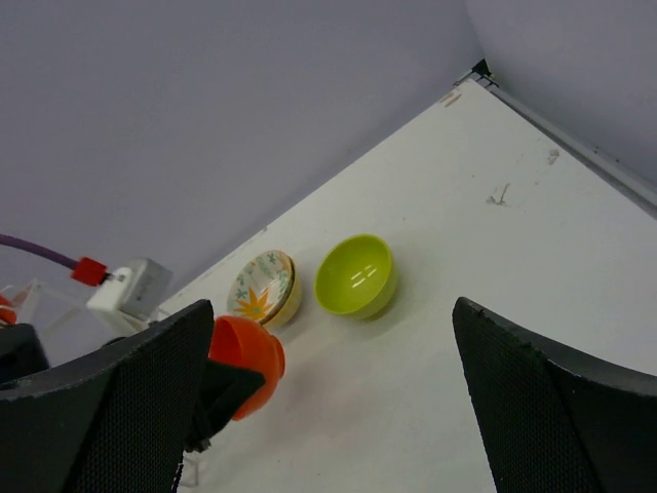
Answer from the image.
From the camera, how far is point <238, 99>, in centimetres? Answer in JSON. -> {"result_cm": 62.3}
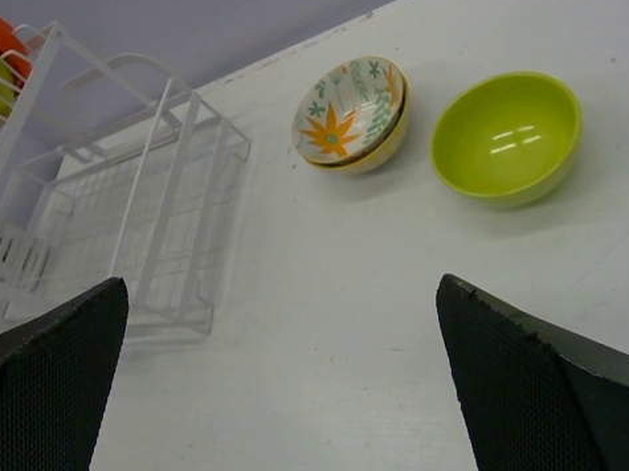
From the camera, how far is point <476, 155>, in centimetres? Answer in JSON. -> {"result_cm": 43.4}
